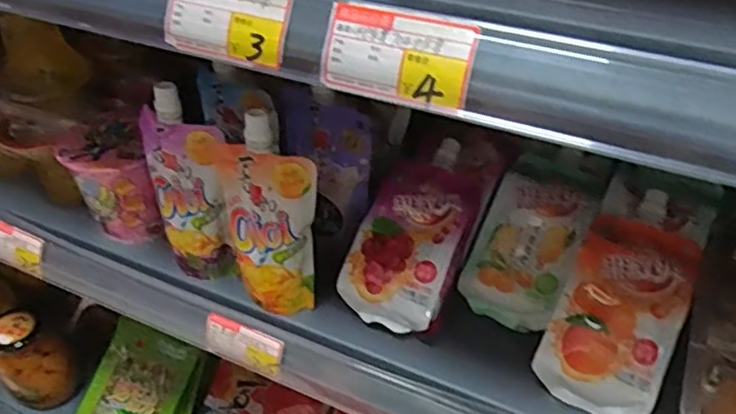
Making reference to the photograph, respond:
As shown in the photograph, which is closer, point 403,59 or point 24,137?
point 403,59

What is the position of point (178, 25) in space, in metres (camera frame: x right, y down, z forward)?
(-0.101, -0.097, 0.339)

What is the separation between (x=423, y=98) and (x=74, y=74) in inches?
19.46

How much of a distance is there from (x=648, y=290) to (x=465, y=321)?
0.449 ft

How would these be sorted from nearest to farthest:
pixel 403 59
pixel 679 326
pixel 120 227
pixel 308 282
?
pixel 403 59
pixel 679 326
pixel 308 282
pixel 120 227

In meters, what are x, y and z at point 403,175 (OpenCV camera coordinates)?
(0.030, -0.026, 0.532)

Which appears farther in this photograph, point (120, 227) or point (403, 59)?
point (120, 227)

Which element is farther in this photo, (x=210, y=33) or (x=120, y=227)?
(x=120, y=227)

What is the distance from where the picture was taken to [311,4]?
12.06 inches

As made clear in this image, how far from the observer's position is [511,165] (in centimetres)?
53.9

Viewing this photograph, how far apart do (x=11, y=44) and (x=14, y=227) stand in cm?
18.4

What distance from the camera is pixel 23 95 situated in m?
0.60

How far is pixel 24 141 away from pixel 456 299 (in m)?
0.43

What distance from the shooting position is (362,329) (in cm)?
51.0

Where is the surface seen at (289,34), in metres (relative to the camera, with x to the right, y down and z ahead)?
(-0.039, -0.086, 0.316)

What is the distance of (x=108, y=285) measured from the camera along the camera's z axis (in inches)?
23.86

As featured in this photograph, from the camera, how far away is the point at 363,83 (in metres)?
0.30

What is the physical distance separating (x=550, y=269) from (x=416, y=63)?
0.27 metres

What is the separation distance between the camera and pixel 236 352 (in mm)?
529

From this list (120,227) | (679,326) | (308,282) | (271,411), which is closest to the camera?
(679,326)

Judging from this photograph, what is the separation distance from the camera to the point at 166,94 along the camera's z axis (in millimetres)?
468

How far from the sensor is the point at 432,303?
0.47 meters

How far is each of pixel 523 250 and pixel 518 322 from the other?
5.7 centimetres
